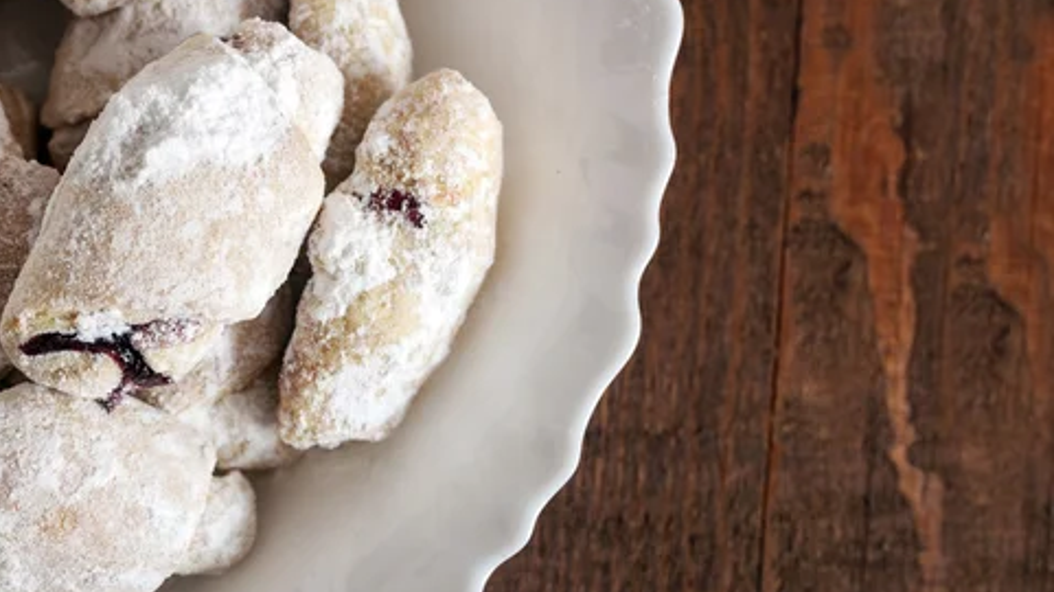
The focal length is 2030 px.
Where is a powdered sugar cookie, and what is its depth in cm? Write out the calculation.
Pixel: (176, 215)
Edges: (49, 382), (303, 44)
Apparent size = √((303 - 49)² + (382 - 44)²) = 423 px
Real size ≈ 6.5 cm
Depth = focal length · real size / apparent size = 2030 · 6.5 / 423 = 31.2 cm
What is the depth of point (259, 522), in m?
0.35
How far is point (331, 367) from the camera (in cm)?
32.7
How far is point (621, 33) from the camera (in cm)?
33.3
